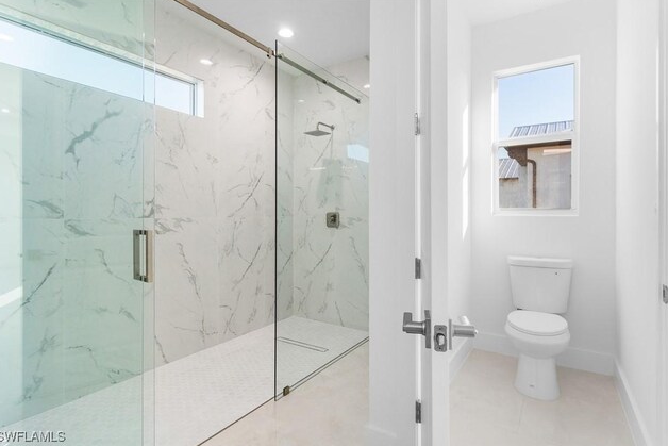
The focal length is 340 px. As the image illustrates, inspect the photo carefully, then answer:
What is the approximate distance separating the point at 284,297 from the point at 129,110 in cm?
145

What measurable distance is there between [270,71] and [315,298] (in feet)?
7.21

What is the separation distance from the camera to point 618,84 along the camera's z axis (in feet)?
7.46

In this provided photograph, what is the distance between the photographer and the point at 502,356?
2670 mm

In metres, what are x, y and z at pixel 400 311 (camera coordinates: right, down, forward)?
(0.30, 0.40, 1.53)

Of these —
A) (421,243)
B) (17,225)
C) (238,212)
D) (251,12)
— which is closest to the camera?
(421,243)

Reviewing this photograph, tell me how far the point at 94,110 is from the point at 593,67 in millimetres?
3071

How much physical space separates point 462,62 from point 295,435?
2689 millimetres

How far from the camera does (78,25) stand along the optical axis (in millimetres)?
1307

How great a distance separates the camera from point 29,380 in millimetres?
1243

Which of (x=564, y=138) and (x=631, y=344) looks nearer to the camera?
(x=631, y=344)

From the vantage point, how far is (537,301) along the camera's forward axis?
2.50 m

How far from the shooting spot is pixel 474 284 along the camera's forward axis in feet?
9.31

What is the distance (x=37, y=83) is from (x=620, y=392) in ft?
11.1

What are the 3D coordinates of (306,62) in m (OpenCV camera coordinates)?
(-0.19, -1.15, 2.42)

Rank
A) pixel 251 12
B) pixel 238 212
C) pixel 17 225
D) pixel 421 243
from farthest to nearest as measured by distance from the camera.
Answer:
pixel 238 212, pixel 251 12, pixel 17 225, pixel 421 243

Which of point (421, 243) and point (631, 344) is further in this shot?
point (631, 344)

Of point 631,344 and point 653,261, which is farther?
point 631,344

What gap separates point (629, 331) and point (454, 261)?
102 centimetres

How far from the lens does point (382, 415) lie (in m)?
1.57

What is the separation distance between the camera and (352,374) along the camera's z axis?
93.6 inches

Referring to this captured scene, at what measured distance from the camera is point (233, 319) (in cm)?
297

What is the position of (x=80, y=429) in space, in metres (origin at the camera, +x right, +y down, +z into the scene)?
(-0.99, 0.80, 1.31)
